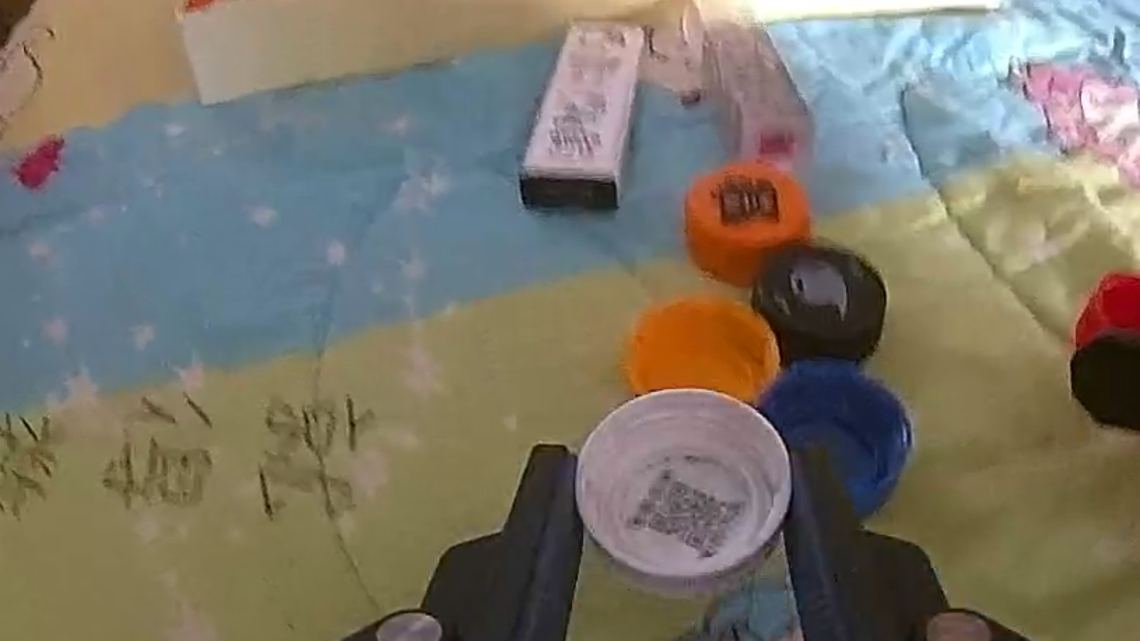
<question>How much jaw opening does the orange cap at (746, 207) require? I need it in centimetres. Number only.</question>
<answer>3.2</answer>
<question>checking depth order, the white cap at (683, 479) or the black cap at (823, 303) nearer the camera?</question>
<answer>white cap</answer>
<question>Need the closer of the blue cap at (838, 409) and the orange cap at (746, 207) to the camera.</question>
<answer>blue cap</answer>
